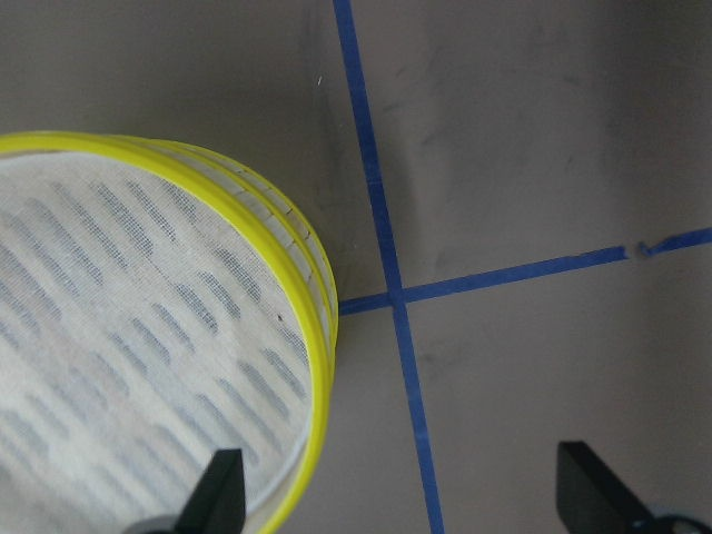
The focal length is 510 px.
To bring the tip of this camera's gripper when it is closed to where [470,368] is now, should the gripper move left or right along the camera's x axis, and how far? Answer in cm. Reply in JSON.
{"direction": "right", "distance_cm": 6.3}

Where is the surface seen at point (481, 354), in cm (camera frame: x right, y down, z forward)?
(8.1, 6.2, 35.2)

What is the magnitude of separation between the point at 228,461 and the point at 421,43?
0.866ft

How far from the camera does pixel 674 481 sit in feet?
1.24

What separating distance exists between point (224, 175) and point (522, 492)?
0.31 m

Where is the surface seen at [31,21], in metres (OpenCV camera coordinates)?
(-0.194, -0.142, 0.299)

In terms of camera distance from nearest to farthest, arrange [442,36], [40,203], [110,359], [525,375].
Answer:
[40,203]
[110,359]
[442,36]
[525,375]

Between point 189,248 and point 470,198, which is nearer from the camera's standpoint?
point 189,248

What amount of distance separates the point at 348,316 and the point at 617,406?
0.20m

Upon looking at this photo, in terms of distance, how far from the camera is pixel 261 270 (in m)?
0.24

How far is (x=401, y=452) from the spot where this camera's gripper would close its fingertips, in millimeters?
219

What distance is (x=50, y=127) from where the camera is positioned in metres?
0.31

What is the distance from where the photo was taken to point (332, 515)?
37.4 centimetres

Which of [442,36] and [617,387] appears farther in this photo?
[617,387]

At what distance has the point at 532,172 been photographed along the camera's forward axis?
0.33 metres

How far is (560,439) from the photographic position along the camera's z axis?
367 mm

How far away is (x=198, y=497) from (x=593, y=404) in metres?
0.32

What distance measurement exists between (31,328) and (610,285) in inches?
13.45

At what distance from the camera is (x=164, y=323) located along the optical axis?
251mm

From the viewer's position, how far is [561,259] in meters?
0.34

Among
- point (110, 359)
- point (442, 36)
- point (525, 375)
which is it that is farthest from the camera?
point (525, 375)

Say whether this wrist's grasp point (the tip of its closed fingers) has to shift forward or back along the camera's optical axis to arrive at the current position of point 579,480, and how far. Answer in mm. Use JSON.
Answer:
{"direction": "back", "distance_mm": 28}

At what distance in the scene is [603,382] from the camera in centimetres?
36.0

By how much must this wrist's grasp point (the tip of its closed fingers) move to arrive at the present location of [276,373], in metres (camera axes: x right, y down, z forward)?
(-0.054, -0.005, 0.096)

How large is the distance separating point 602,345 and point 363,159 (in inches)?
8.16

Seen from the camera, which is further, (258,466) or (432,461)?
(432,461)

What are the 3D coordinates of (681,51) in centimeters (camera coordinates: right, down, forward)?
(19.7, -13.1, 31.6)
